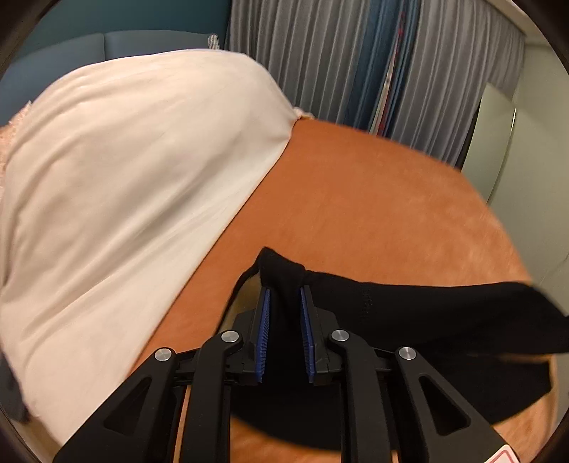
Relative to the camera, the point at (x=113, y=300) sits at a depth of 26.1 centimeters.
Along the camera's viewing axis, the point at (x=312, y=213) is 51.8 centimeters out.
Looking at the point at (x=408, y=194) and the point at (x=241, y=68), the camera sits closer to the point at (x=241, y=68).
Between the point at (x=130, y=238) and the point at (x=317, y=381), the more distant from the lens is the point at (x=130, y=238).
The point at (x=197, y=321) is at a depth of 28.6 centimeters.
